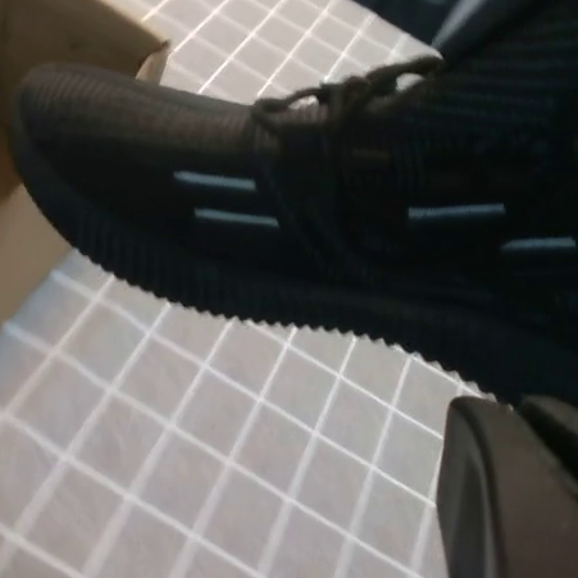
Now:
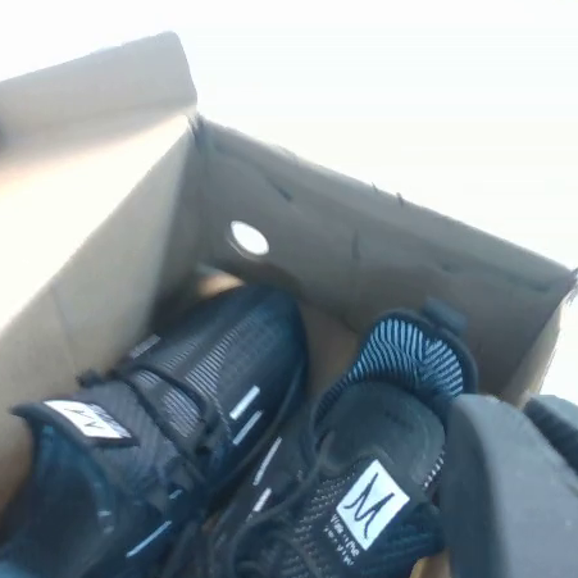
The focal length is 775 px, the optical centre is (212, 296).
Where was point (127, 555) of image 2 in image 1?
out of view
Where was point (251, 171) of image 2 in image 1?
out of view
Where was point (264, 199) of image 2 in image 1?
out of view
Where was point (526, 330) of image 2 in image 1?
hidden
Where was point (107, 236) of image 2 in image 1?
out of view
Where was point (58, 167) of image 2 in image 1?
out of view
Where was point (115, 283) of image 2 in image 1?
out of view
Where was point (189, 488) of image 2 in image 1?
out of view
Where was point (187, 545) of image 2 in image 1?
out of view
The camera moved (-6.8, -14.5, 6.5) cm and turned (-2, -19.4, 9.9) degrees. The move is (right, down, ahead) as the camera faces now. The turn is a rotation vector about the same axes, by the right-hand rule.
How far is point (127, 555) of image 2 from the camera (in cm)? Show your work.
In image 1: out of view, so can't triangulate
Depth by eye ≈ 35.3 cm
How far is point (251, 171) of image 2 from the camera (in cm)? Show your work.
In image 1: out of view, so can't triangulate
Depth by eye ≈ 41.9 cm
